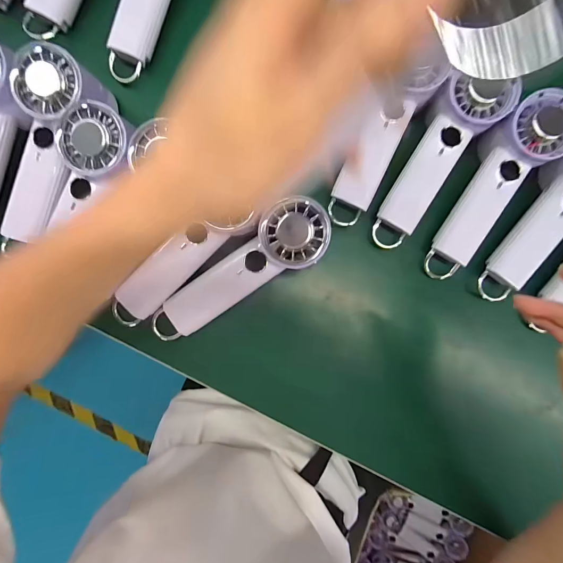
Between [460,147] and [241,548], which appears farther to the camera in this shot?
[460,147]

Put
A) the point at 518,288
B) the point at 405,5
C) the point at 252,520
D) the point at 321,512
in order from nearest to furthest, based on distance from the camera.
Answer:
the point at 405,5 → the point at 252,520 → the point at 518,288 → the point at 321,512

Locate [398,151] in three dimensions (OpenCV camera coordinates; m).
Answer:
(0.120, -0.134, 0.312)

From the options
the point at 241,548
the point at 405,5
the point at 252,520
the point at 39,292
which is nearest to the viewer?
the point at 405,5

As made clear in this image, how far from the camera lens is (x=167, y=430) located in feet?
1.359

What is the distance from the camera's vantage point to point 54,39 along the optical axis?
329mm

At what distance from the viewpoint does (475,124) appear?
0.285 m

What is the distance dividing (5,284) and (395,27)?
0.707 feet

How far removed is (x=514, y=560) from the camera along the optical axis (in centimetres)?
28.7

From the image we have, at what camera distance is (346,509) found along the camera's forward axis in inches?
16.29

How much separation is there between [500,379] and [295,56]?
0.379 metres

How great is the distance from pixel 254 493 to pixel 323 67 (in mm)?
346

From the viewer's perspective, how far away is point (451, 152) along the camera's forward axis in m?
0.298

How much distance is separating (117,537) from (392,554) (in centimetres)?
112.8

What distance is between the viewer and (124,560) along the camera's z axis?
0.209 meters

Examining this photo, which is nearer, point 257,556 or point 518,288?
point 257,556

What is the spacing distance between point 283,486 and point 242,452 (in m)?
0.057

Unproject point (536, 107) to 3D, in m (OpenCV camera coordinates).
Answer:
(0.236, -0.162, 0.279)

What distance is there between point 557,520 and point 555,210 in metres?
0.262

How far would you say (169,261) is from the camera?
0.951ft

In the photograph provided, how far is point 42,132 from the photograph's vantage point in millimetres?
291

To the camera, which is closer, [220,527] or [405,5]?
[405,5]

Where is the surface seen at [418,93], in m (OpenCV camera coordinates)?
(0.133, -0.183, 0.293)
